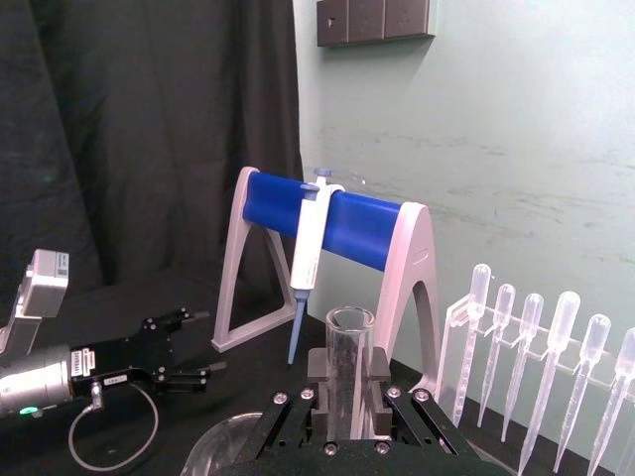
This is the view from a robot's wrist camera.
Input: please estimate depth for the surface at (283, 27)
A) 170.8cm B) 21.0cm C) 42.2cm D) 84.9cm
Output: D) 84.9cm
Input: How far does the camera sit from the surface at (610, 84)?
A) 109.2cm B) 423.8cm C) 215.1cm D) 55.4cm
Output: D) 55.4cm
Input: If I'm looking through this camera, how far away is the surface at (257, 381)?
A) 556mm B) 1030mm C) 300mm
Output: A) 556mm
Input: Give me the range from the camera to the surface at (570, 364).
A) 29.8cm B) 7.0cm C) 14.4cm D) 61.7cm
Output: A) 29.8cm
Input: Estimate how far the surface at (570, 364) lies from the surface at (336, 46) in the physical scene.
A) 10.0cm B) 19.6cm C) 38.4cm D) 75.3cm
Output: D) 75.3cm
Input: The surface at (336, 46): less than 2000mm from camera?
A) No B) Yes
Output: B) Yes
